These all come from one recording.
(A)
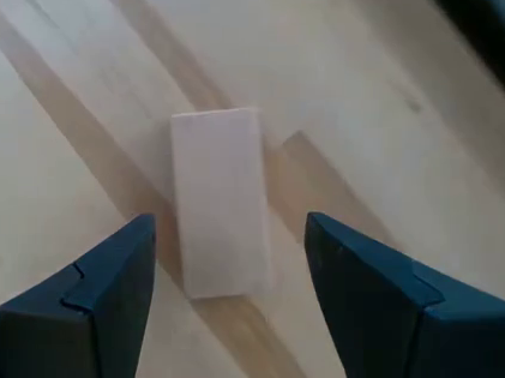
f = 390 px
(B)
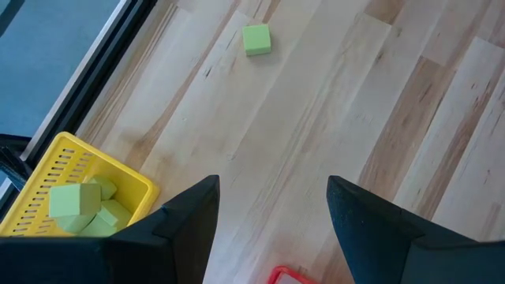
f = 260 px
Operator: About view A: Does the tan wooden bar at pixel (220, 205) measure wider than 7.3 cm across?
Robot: no
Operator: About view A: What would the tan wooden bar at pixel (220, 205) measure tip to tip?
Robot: 6.6 cm
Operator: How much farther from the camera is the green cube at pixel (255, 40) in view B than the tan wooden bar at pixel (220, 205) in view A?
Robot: 15.7 cm
